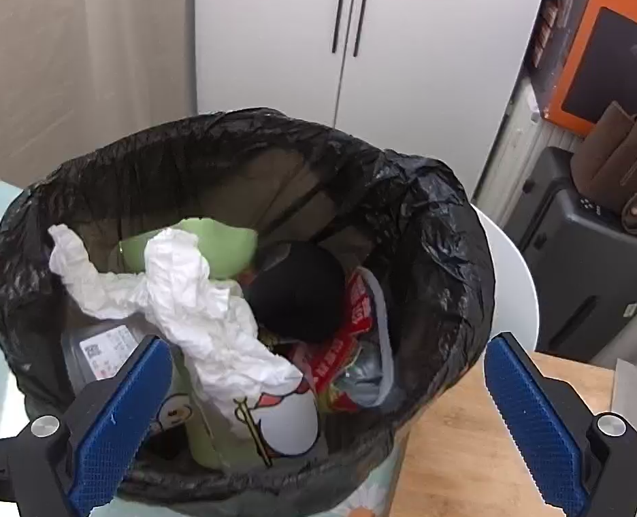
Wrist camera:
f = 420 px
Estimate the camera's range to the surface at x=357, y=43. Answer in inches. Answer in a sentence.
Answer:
The depth of the surface at x=357, y=43 is 42.2 inches.
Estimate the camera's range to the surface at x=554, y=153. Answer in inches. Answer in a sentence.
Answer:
The depth of the surface at x=554, y=153 is 33.9 inches.
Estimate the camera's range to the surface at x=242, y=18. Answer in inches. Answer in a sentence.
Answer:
The depth of the surface at x=242, y=18 is 43.2 inches.
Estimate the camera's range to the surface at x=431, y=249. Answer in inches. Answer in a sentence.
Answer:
The depth of the surface at x=431, y=249 is 8.3 inches.
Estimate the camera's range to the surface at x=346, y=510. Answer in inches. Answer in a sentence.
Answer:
The depth of the surface at x=346, y=510 is 10.8 inches.
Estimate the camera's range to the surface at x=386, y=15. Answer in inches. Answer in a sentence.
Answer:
The depth of the surface at x=386, y=15 is 38.9 inches.
